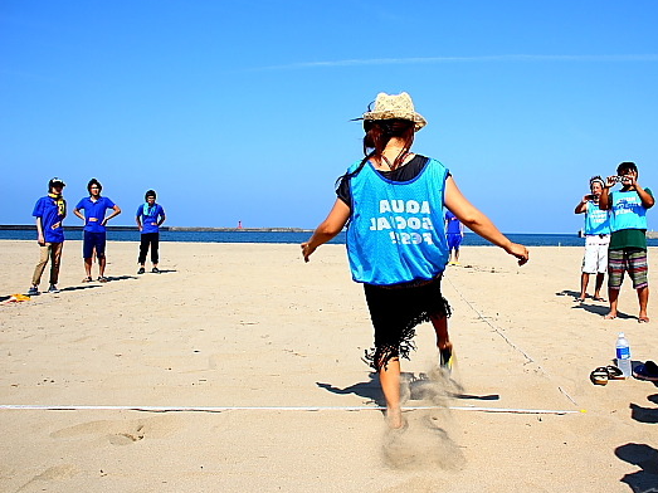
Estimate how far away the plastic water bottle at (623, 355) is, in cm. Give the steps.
Endpoints: (621, 332), (624, 377)
Real span ≈ 34.6 cm
Span in the image = √((624 - 621)² + (377 - 332)²) = 45 px
Focal length ≈ 640 px
Distance = focal length × real span / span in the image = 640 × 34.6 / 45 = 492.1 cm
